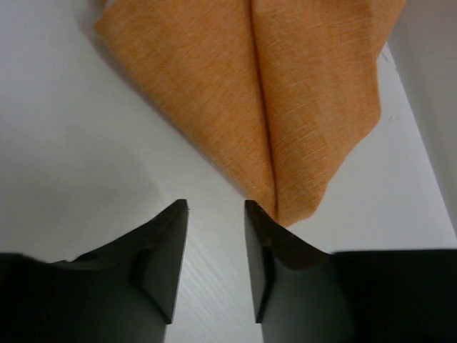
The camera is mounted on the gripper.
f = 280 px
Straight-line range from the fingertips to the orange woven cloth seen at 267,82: 135 mm.
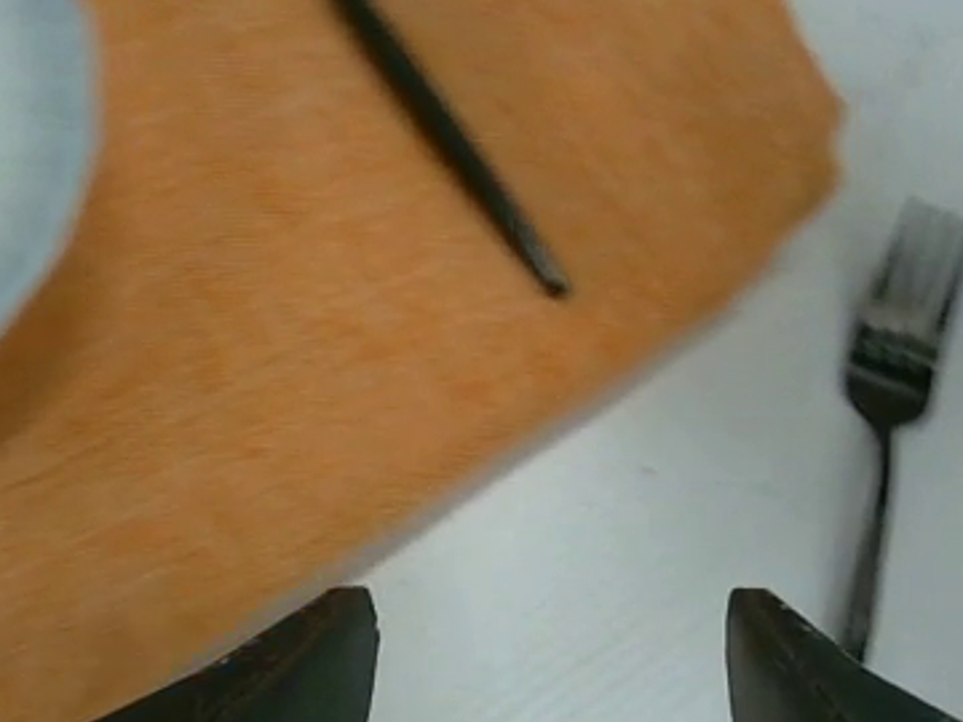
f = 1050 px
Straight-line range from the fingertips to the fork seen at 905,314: 168 mm.
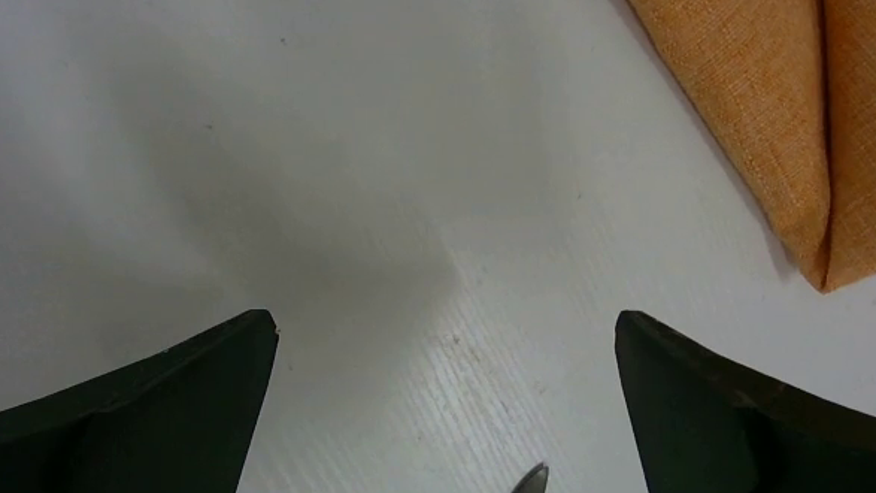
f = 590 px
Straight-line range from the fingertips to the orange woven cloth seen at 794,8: 206 mm.
